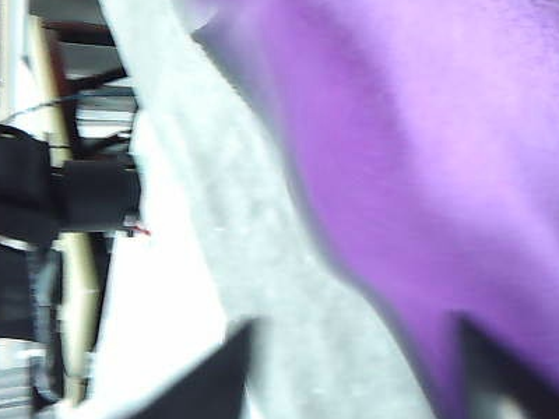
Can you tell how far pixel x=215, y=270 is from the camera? 38.5 cm
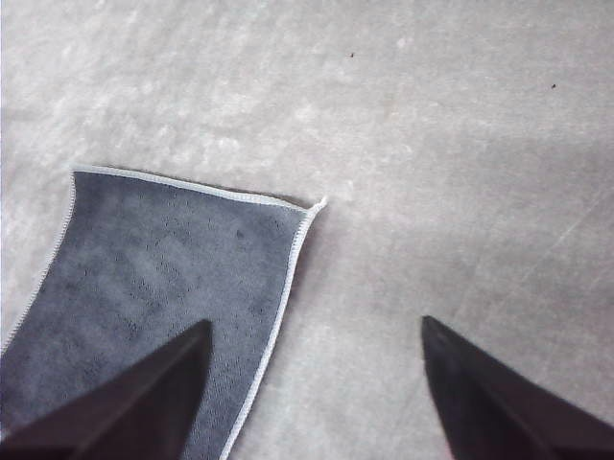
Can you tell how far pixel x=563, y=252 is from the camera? 22.9 cm
